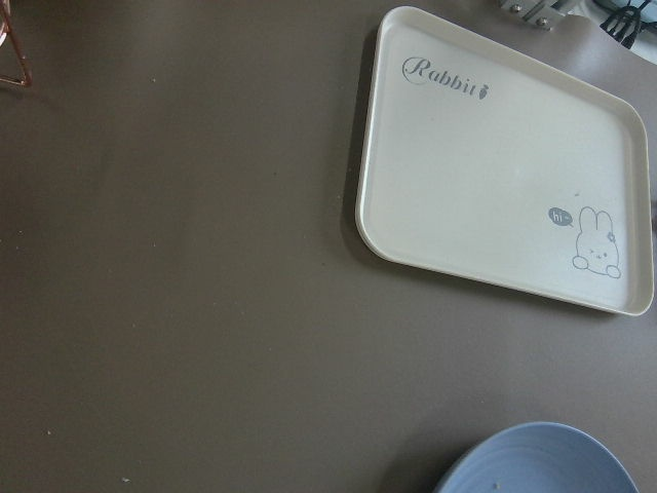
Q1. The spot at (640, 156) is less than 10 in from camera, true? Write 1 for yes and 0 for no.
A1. 0

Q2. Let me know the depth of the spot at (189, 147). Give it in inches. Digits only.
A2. 13

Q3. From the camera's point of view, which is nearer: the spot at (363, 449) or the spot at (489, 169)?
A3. spot at (363, 449)

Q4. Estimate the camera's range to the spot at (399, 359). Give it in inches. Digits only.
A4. 14

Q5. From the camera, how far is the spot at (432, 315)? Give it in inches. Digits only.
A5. 14

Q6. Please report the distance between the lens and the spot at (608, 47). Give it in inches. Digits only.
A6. 20

